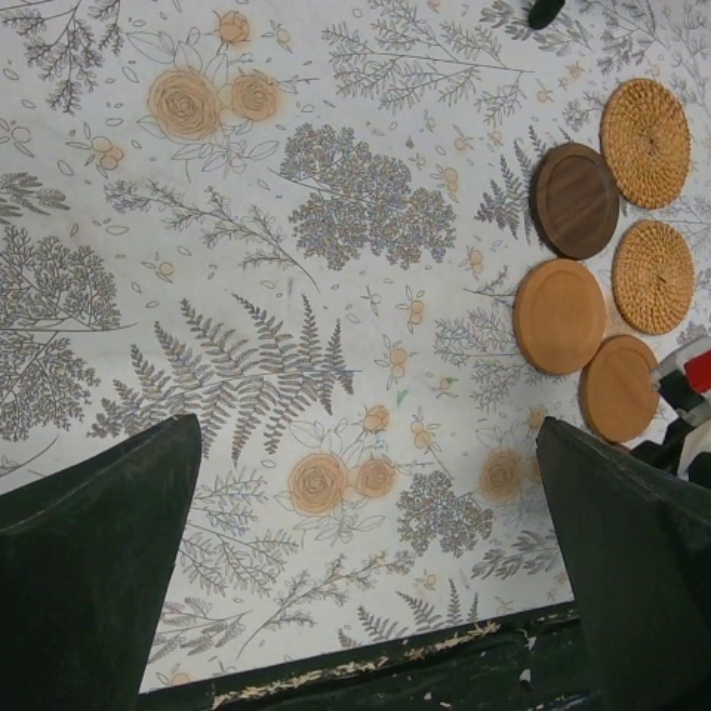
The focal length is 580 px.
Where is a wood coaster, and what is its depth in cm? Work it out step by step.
Position in the image: (559, 302)
Edges: (559, 259), (559, 374)
Span in pixels = 374 - 259 = 115 px
Real span ~ 8.8 cm
Distance = focal length * real span / span in pixels = 580 * 8.8 / 115 = 44.4 cm
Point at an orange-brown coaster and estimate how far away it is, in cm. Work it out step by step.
Position in the image: (618, 396)
Edges: (619, 336), (619, 442)
Span in pixels = 442 - 336 = 106 px
Real span ~ 8.8 cm
Distance = focal length * real span / span in pixels = 580 * 8.8 / 106 = 48.2 cm
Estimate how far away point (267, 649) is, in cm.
36.0
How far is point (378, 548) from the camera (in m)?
0.392
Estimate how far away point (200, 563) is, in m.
0.340
